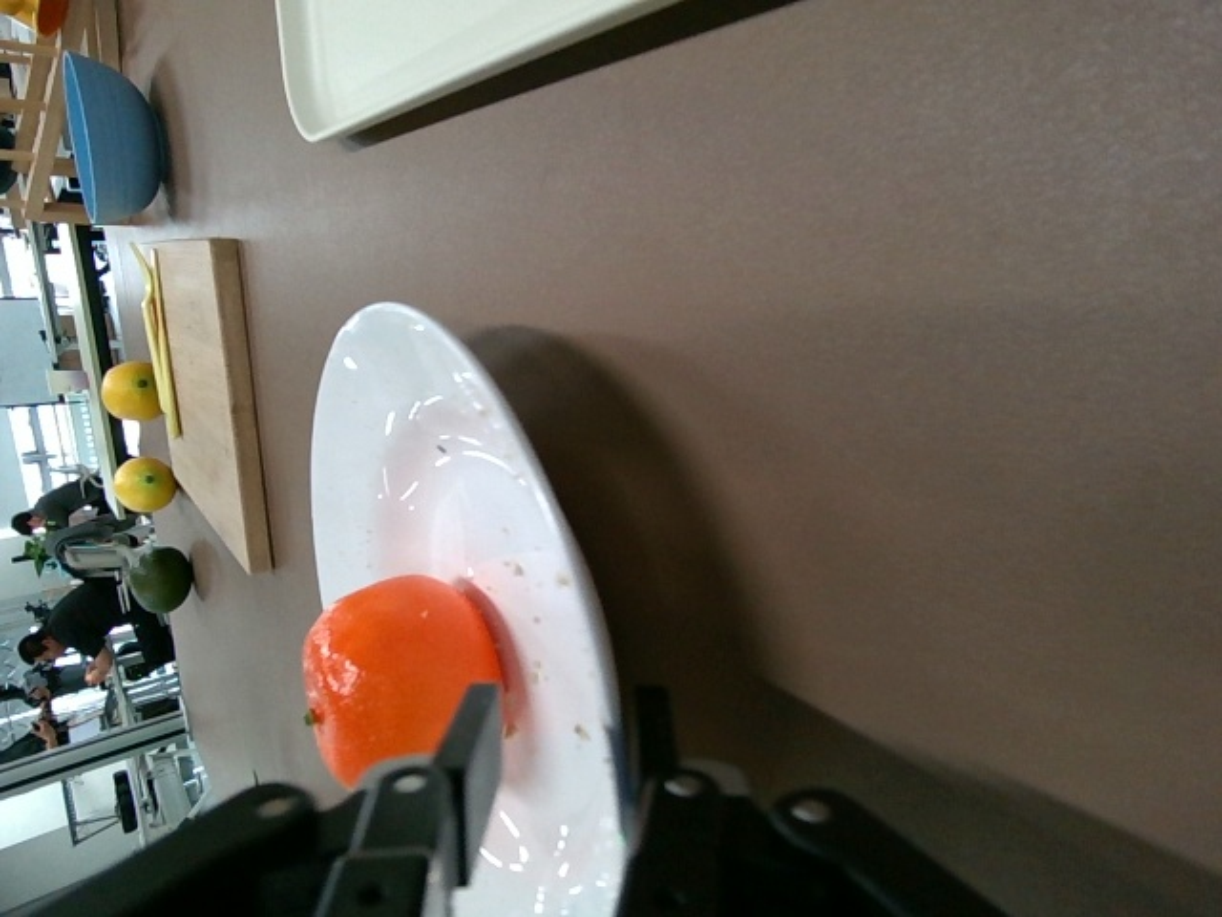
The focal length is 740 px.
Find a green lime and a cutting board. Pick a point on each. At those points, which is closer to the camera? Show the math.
Green lime: at (163, 574), depth ≈ 86.1 cm
Cutting board: at (214, 457), depth ≈ 57.4 cm
Comparison: 57.4 < 86.1
Answer: cutting board
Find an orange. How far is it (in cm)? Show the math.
Position in the image: (392, 658)
Edge pixels: (309, 707), (489, 632)
Size in the image = √((489 − 309)² + (707 − 632)²) = 195 px
Physical size ≈ 5.9 cm
Distance from the camera = focal length × physical size ÷ size in the image = 740 × 5.9 ÷ 195 = 22.4 cm
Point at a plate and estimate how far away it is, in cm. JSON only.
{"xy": [426, 476], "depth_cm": 25.7}
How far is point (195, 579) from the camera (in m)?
0.87
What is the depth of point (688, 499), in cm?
17.8
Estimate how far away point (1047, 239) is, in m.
0.11
